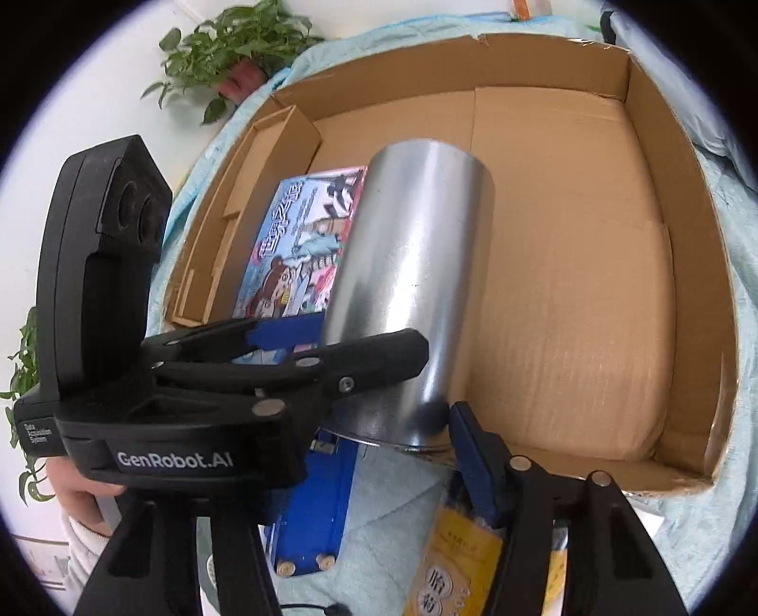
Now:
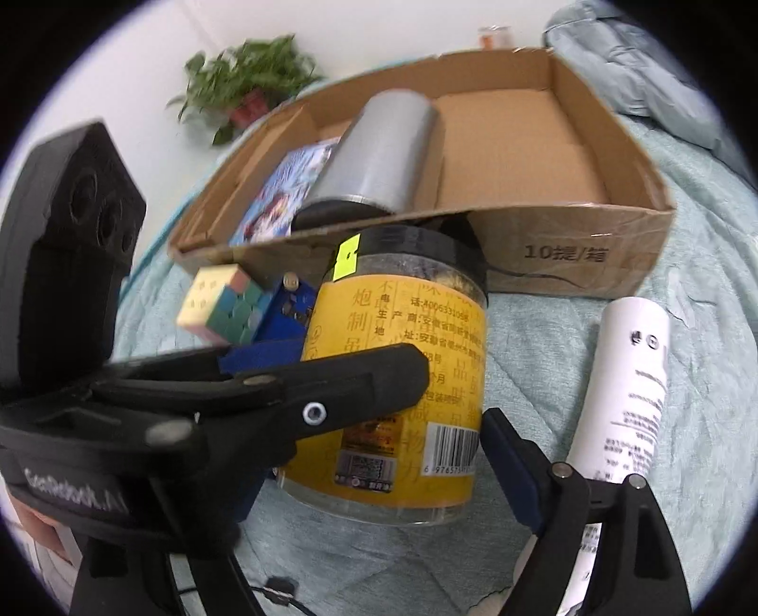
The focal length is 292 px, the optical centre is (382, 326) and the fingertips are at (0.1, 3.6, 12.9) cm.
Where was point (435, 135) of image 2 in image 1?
[482, 209]
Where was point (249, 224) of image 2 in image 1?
[249, 304]
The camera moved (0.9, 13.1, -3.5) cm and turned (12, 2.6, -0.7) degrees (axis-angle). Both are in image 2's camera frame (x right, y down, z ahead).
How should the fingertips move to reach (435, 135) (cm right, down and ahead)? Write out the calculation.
In image 1: (482, 209)
Lens distortion: too large to triangulate
Depth ≈ 19.3 cm
Right of the camera ≈ 4.2 cm
Down from the camera ≈ -15.3 cm
Offset = (right, down, depth) - fingertips = (4.2, -15.3, 19.3) - (0.1, 3.6, 12.9) = (4.1, -18.9, 6.4) cm
Between the fingers? no
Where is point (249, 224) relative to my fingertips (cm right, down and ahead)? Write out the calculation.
In image 1: (249, 304)
Lens distortion: too large to triangulate
Depth ≈ 26.0 cm
Right of the camera ≈ -13.4 cm
Down from the camera ≈ -10.4 cm
Offset = (right, down, depth) - fingertips = (-13.4, -10.4, 26.0) - (0.1, 3.6, 12.9) = (-13.5, -14.0, 13.1) cm
Between the fingers? no
